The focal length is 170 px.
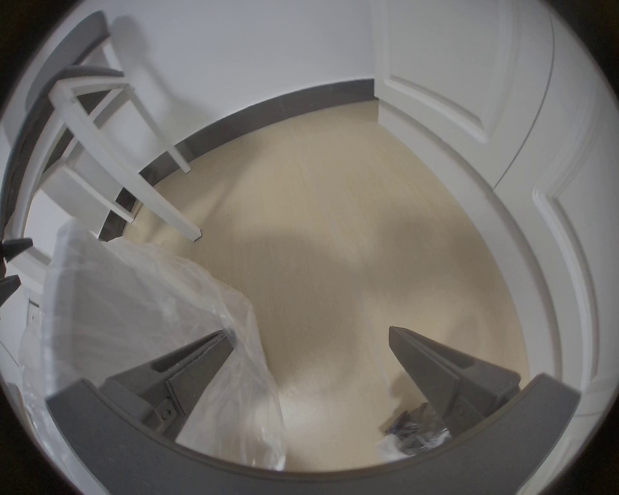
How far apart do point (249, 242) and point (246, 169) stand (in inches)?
9.60

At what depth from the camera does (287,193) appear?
0.344 meters

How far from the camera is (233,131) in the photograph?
51.4 cm

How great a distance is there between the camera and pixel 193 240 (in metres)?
0.332

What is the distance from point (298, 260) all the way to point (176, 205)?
1.485ft

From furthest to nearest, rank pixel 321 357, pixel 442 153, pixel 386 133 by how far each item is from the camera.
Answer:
pixel 386 133, pixel 442 153, pixel 321 357

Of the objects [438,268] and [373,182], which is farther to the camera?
[373,182]

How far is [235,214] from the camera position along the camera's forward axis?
34.6cm

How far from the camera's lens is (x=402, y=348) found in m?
0.074

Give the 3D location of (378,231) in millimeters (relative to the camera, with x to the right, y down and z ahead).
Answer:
(116, -29, 268)

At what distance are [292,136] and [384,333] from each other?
555 mm

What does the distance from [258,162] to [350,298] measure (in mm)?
417

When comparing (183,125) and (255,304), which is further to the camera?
(183,125)

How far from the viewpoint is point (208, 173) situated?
463mm

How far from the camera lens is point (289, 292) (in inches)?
9.81

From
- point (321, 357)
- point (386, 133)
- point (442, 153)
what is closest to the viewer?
point (321, 357)

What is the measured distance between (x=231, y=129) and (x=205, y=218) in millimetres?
402

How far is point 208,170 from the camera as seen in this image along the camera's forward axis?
1.549ft

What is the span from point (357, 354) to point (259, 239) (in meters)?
0.248

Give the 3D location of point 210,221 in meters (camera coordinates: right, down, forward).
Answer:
(-0.234, -0.064, 0.355)

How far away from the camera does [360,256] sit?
254 millimetres

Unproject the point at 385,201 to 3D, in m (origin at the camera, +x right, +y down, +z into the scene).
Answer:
(0.143, -0.089, 0.291)
